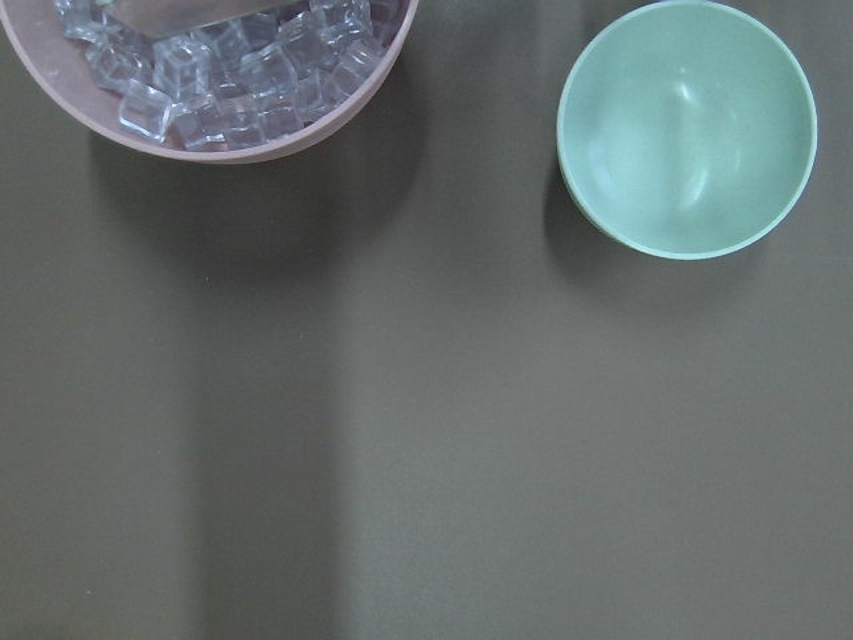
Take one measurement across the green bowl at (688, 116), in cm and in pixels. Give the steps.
True size ≈ 13.4 cm
Opposite edges: (557, 130), (816, 130)
Size in pixels = 816 - 557 = 259 px
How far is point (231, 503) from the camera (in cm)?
36.9
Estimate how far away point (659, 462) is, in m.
0.371
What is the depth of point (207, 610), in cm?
36.9
